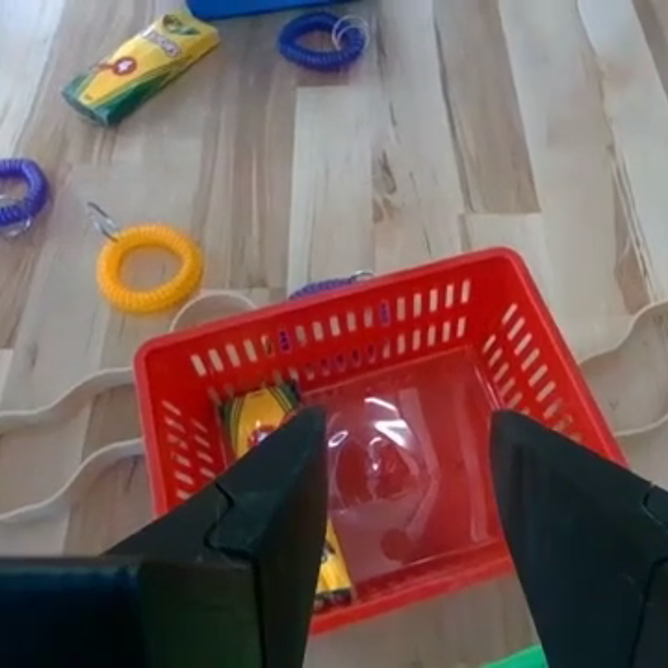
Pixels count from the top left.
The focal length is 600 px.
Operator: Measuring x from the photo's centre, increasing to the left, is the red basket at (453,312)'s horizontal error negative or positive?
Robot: negative
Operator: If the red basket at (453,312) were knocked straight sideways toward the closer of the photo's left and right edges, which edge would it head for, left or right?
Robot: right
